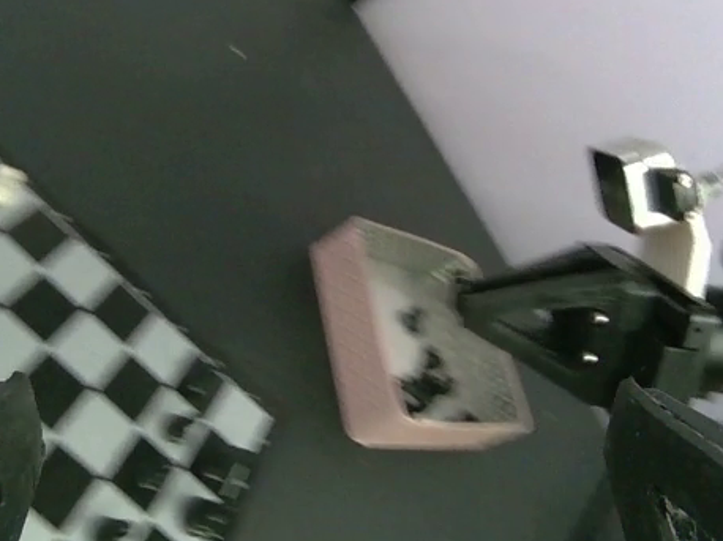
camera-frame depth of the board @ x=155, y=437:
0.330 metres.
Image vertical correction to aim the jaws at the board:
Down.
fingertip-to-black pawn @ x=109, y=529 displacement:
0.102 metres left, 0.191 metres down and 0.122 metres forward.
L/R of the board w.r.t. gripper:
Left.
